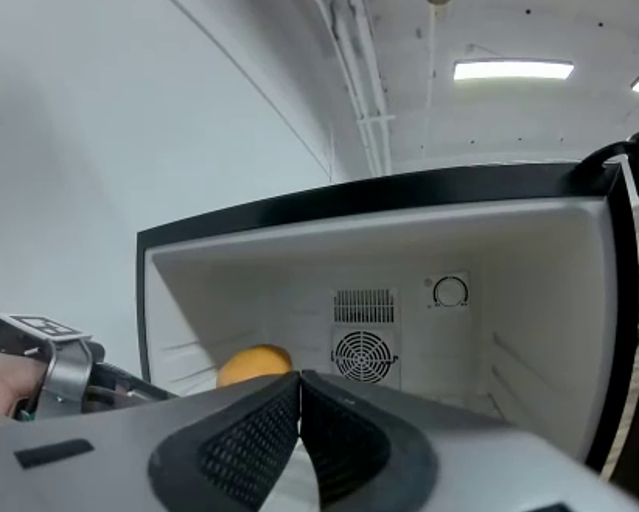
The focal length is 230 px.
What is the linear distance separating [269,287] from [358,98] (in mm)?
2075

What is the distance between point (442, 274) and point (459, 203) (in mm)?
204

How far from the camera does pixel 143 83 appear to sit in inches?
16.78

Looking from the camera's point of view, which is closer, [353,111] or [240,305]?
[240,305]

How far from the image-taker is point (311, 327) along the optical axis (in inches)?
13.63

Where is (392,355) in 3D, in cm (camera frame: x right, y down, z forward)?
(9.9, 13.4, 29.8)

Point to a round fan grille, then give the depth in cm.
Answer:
(363, 357), 30.9 cm

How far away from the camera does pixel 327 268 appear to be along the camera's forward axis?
346 millimetres

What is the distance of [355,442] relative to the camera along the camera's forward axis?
7.1 centimetres

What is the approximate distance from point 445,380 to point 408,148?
4086 millimetres

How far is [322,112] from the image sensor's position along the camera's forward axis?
2036 millimetres

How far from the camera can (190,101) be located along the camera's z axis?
58.7 centimetres

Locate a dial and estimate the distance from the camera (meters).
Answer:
(448, 293), 0.282 meters

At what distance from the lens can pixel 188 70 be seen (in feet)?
1.863

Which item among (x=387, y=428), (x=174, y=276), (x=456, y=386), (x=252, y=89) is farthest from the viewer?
(x=252, y=89)

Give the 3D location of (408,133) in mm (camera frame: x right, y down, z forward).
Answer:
(1374, -1872, 3256)

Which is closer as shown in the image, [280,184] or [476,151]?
[280,184]

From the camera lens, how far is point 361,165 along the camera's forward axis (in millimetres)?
3500

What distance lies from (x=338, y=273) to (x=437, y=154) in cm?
434.8
